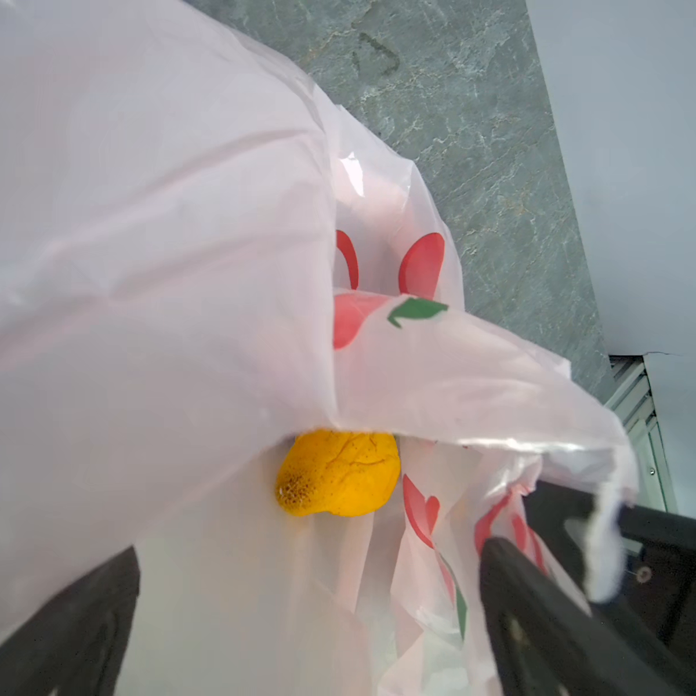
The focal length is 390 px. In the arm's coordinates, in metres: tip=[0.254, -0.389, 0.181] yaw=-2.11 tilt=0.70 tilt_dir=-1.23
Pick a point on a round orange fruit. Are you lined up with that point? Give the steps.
Round orange fruit: pixel (336, 473)
Spot straight below the gripper: (169, 449)
Gap right in the picture ≈ 0.082 m
Gap up in the picture ≈ -0.012 m
Picture right, in the arm's axes = (cos(yaw), sin(yaw)) = (cos(-2.11), sin(-2.11)) = (-0.513, -0.858)
Picture up, in the arm's axes = (-sin(yaw), cos(yaw)) = (0.858, -0.513)
Move = gap right × picture right + gap up × picture up = 0.082 × (-0.513, -0.858) + (-0.012) × (0.858, -0.513) = (-0.052, -0.064) m
Goal = tip + move = (0.254, -0.389) + (-0.052, -0.064) = (0.202, -0.453) m
Length of the move = √((-0.052)² + (-0.064)²) = 0.082 m
Lined up (within 0.02 m)? 0.082 ≥ 0.02, so no
